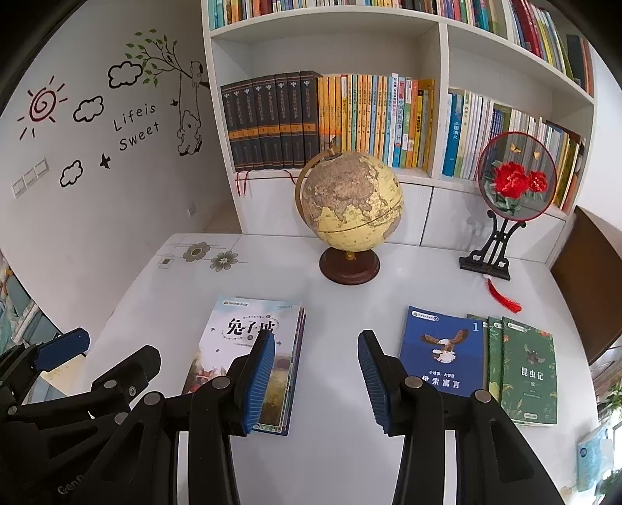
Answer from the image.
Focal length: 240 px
I'd like the distance from the camera to the spot at pixel 291,135. 47.3 cm from the camera.
the spot at pixel 472,337 vs the spot at pixel 329,128, which is further away The spot at pixel 329,128 is deeper.
How much extra distance from the camera does the spot at pixel 416,262 have compared with the spot at pixel 374,429? I'd say 25.3 cm.
the spot at pixel 159,263 vs the spot at pixel 239,460, which is further away That's the spot at pixel 159,263.
